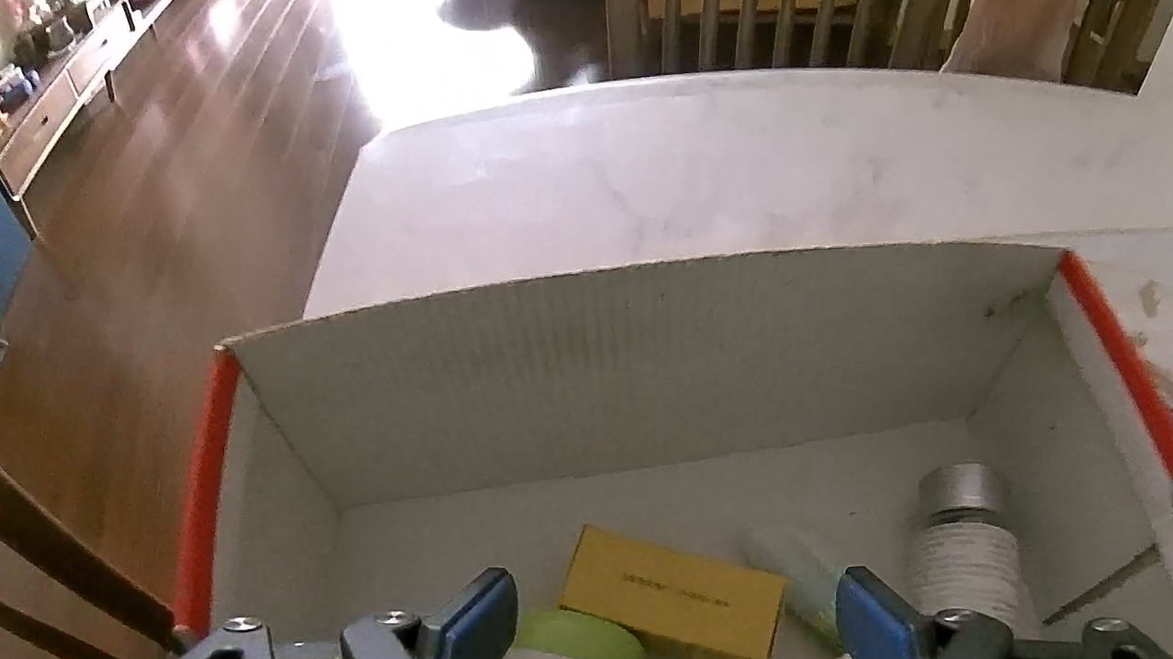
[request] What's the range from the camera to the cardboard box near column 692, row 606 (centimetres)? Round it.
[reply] 21
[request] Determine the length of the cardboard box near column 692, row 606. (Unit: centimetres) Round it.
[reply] 7
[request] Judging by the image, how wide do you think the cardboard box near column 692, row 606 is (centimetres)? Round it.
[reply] 3
